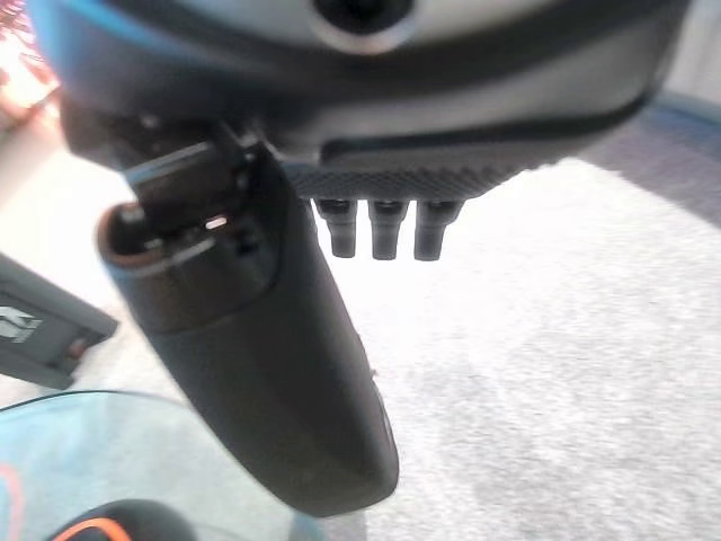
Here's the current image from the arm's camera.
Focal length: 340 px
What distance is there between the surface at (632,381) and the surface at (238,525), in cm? 47 centimeters
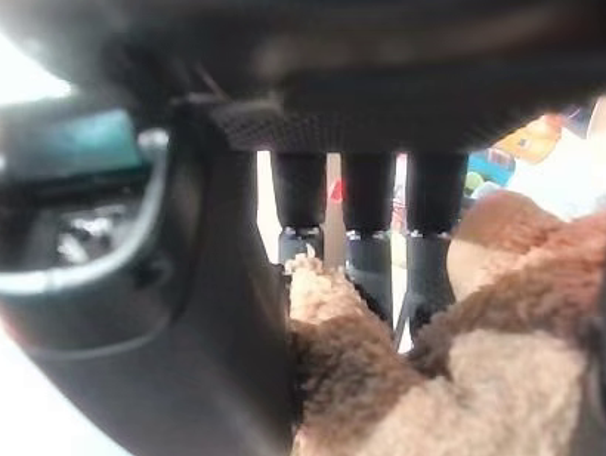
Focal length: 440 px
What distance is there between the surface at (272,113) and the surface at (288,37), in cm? 1 centimeter
